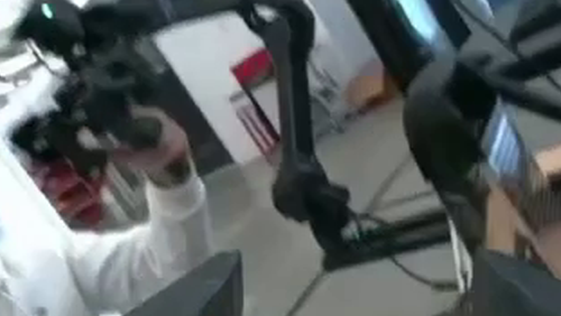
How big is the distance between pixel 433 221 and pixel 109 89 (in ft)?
1.46

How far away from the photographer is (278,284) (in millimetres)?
3302

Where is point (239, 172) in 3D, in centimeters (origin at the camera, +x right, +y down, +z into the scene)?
(-41.8, 15.1, 609.4)

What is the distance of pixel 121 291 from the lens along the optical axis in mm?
889

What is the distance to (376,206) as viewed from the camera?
3454 millimetres

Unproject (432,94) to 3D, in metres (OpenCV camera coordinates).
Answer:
(0.117, -0.048, 0.446)

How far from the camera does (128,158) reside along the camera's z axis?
0.68 metres

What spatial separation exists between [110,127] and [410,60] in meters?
0.34

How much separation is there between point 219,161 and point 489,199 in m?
5.82

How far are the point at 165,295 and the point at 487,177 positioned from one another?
403 millimetres

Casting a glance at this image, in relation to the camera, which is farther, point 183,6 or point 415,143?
point 183,6

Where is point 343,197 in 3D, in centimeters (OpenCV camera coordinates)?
(9.2, 5.7, 83.8)

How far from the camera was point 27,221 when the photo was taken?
362.7 cm

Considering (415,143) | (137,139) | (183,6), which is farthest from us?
(183,6)

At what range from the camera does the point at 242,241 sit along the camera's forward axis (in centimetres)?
446.6

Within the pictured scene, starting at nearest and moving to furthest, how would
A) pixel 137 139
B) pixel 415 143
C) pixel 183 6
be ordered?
1. pixel 415 143
2. pixel 137 139
3. pixel 183 6

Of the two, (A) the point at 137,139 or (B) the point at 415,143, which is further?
(A) the point at 137,139

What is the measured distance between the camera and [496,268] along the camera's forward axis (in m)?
0.09

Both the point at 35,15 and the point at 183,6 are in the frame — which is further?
the point at 183,6

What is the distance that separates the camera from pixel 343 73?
5751mm

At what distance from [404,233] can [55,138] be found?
1.515 feet

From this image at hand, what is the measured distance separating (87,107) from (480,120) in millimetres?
402

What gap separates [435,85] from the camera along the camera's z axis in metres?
0.46
